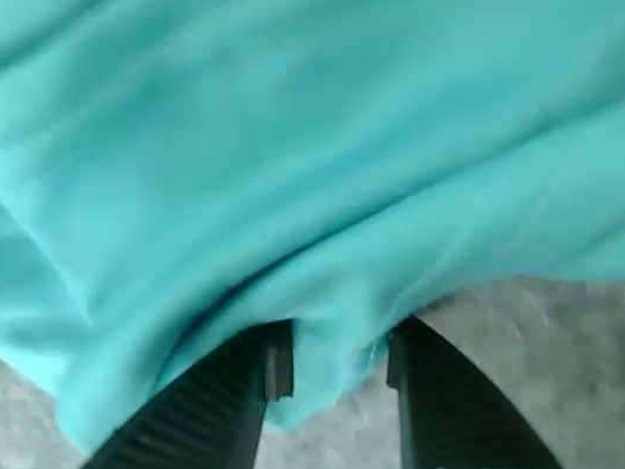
Could you tell me how far apart the point at <398, 34> and the point at <195, 358> really are?
(1) 3.4 centimeters
(2) 5.2 centimeters
(3) 8.0 centimeters
(4) 12.3 centimeters
-> 3
What's the range from the camera to the point at <398, 34>?
(1) 9.9 centimeters
(2) 21.7 centimeters
(3) 6.7 centimeters
(4) 14.6 centimeters
-> 1
Compute the depth of the point at <195, 358> in camera coordinates.
(1) 23.9 centimeters
(2) 12.0 centimeters
-> 2
How much distance separates the camera from the point at <341, 444>?
(1) 5.1 centimeters
(2) 3.1 centimeters
(3) 8.5 centimeters
(4) 14.3 centimeters
-> 4
What depth would a depth sensor at the camera report for the point at <222, 102>?
(1) 5.5 centimeters
(2) 10.3 centimeters
-> 2
Give the depth of the point at <179, 135> relative to the camera.
(1) 22.5 centimeters
(2) 10.5 centimeters
(3) 15.4 centimeters
-> 2
